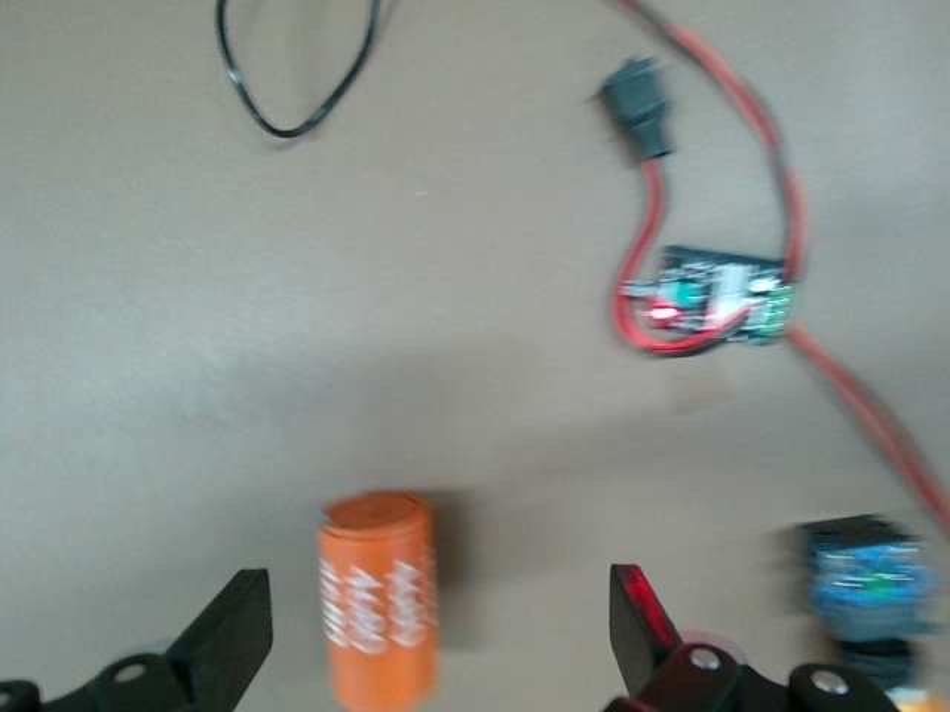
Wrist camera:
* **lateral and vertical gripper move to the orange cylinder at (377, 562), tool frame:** 0.030 m to the left, then 0.022 m down
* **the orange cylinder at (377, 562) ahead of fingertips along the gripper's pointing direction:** 0.059 m
